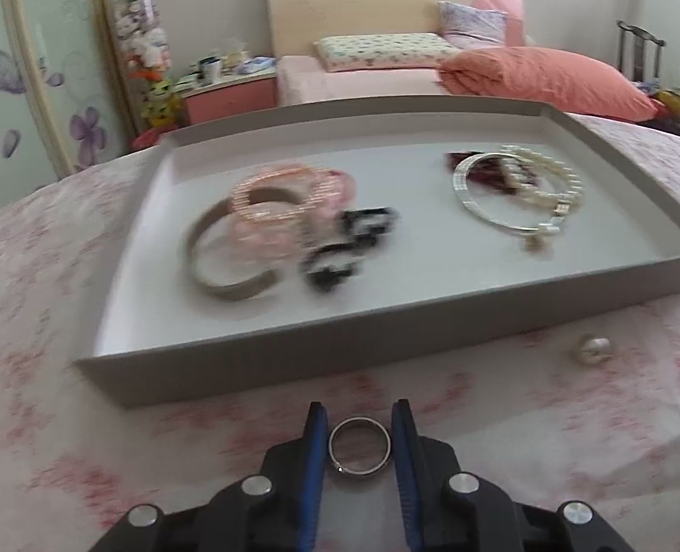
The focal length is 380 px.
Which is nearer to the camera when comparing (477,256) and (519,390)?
(519,390)

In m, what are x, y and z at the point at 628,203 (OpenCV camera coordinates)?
(0.205, -0.060, 0.211)

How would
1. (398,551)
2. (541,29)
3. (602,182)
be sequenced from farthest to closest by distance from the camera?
(541,29), (602,182), (398,551)

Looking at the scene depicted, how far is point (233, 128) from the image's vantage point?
0.26 metres

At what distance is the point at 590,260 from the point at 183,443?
0.706 ft

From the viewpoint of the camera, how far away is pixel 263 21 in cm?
167.3

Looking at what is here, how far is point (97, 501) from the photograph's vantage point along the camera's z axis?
0.10 meters

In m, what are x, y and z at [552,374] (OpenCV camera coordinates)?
(0.085, 0.037, 0.130)

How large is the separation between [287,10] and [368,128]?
187.9 centimetres

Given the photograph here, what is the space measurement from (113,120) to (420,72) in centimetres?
154.2

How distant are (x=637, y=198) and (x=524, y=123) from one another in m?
0.12

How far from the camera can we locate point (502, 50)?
108.8cm

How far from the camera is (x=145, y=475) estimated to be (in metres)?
0.11

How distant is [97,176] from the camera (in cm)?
30.1

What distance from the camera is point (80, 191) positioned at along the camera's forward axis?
0.29 meters

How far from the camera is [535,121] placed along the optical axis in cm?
28.6

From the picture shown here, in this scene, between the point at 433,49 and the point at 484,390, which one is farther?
the point at 433,49

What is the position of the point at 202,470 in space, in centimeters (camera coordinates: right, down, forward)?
(-4.9, 6.6, 11.2)

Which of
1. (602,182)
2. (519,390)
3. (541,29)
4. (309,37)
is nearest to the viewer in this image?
(519,390)

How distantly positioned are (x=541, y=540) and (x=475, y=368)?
8.3cm

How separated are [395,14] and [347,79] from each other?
746 mm

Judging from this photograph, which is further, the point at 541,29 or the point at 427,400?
the point at 541,29

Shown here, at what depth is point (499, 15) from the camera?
169.4 centimetres
